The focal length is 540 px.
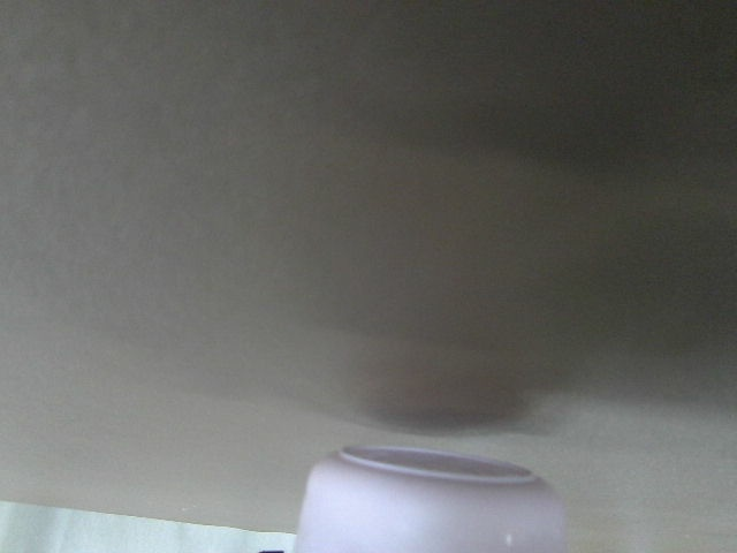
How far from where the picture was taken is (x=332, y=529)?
0.079 metres

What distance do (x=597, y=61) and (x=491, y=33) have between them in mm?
15

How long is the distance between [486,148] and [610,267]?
0.141 feet

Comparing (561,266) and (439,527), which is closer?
(439,527)

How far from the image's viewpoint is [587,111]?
8.0cm

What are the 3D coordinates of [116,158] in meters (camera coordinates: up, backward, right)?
(0.023, -0.103, -0.049)

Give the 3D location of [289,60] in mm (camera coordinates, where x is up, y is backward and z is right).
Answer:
(33, -80, -12)

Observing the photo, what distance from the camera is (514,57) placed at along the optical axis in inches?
2.90

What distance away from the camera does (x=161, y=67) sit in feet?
0.273

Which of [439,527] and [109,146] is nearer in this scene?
[439,527]

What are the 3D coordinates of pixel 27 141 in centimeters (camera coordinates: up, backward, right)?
(2.7, -10.2, -6.6)

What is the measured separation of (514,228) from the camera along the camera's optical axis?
106 millimetres

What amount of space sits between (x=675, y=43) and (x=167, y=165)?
0.086m

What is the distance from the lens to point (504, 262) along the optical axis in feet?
0.381

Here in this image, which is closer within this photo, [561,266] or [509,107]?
[509,107]

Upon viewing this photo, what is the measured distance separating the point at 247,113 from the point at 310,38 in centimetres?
1.9

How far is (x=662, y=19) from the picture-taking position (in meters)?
0.066

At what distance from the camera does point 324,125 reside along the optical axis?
0.294 feet

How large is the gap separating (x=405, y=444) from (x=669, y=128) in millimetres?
189

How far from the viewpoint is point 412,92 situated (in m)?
0.082
